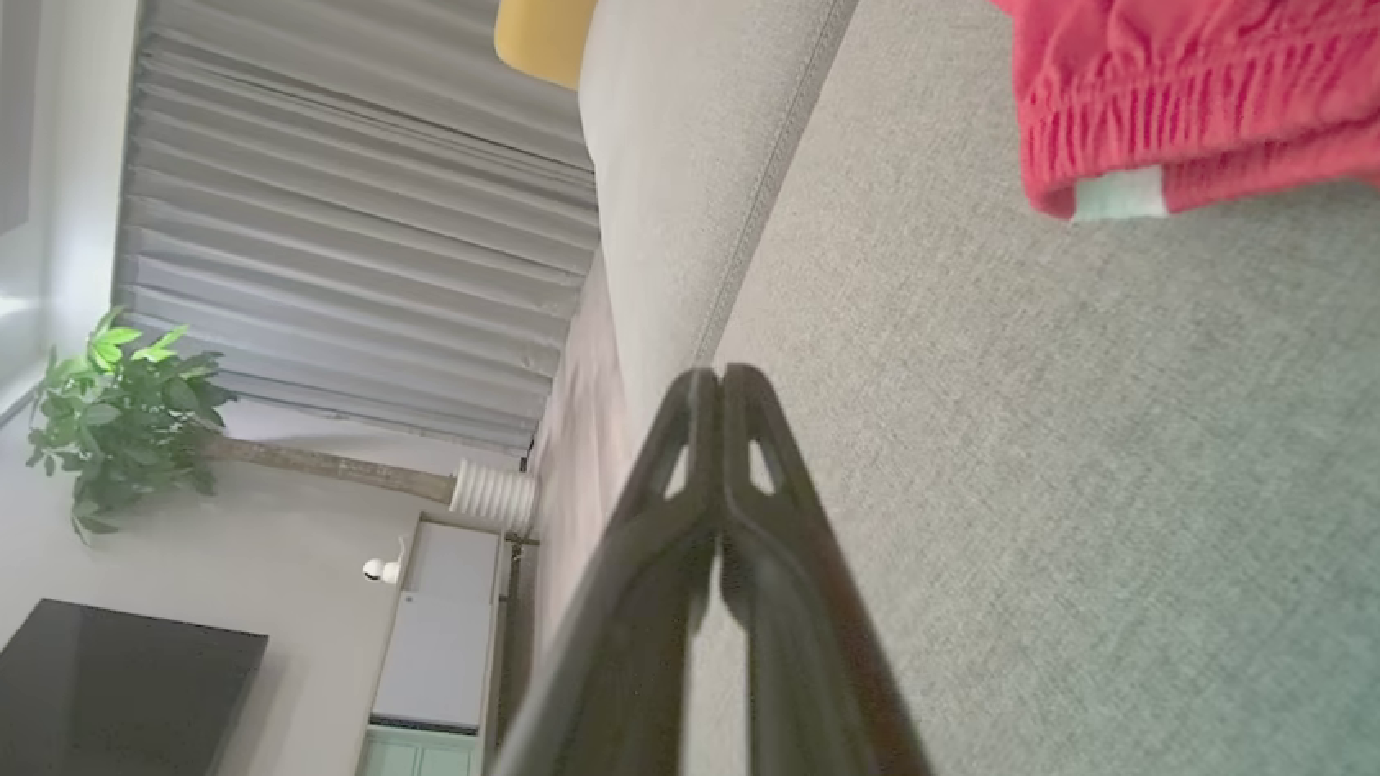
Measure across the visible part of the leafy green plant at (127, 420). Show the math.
True size ≈ 68.6 cm
Opposite edges: (93, 332), (154, 491)
Size in the image = √((154 - 93)² + (491 - 332)²) = 170 px
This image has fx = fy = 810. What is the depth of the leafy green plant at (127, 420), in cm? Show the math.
Depth = focal length · true size / size in the image = 810 · 68.6 / 170 = 326.9 cm
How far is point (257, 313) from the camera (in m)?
3.841
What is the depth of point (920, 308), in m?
0.232
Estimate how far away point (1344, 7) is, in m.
0.107
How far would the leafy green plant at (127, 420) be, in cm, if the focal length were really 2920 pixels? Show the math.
Depth = focal length · true size / size in the image = 2920 · 68.6 / 170 = 1178.3 cm
